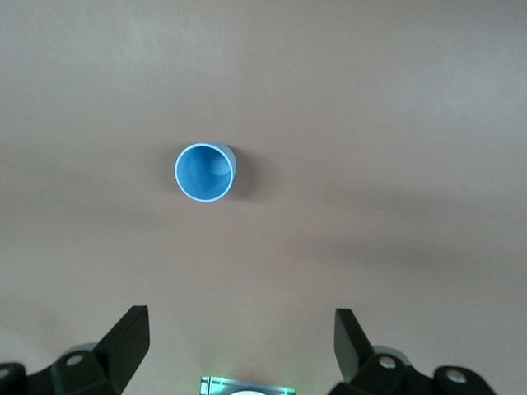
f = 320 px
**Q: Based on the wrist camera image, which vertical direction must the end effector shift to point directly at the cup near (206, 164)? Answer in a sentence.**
To point straight at the cup near (206, 164), the robot's hand shifts in its camera picture up.

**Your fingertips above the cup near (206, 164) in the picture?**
No.

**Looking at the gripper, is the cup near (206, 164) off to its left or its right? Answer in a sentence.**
To grasp the cup near (206, 164), the jaws have to slide left.

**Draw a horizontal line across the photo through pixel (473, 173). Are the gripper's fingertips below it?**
Yes.

